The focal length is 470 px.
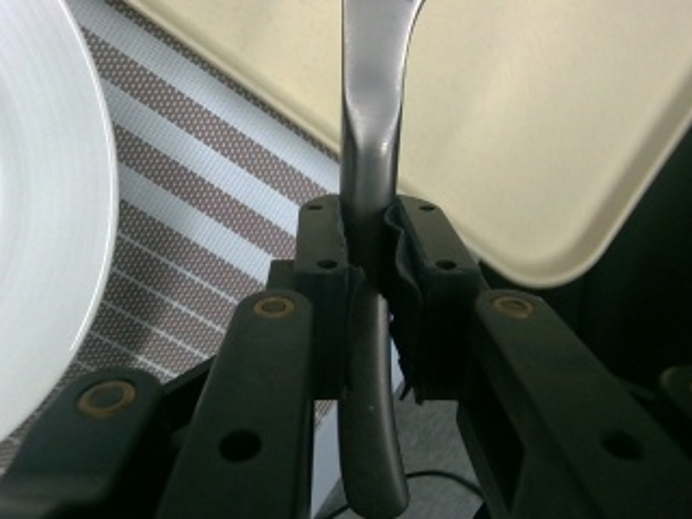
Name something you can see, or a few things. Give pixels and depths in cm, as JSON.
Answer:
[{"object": "metal handle", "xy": [370, 163], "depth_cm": 9.8}]

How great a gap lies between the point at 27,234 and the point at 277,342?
4.88 inches

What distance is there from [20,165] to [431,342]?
143mm

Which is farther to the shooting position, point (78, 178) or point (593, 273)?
point (593, 273)

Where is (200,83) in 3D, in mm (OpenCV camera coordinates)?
(-55, -66, 174)

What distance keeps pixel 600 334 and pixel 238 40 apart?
0.209 m

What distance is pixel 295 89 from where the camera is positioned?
179 millimetres

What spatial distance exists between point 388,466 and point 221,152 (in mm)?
128

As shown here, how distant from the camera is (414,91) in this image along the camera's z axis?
19.1 cm

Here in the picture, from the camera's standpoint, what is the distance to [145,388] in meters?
0.061

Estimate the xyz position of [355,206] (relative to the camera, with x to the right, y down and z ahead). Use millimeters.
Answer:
(2, -11, 102)

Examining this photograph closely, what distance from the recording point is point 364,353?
10.1cm

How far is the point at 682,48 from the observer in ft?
0.707

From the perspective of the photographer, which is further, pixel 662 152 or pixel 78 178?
pixel 662 152

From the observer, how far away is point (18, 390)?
14.6cm

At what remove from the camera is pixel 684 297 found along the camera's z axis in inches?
9.13

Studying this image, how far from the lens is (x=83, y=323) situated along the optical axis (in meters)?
0.147

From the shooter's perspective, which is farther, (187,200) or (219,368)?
(187,200)
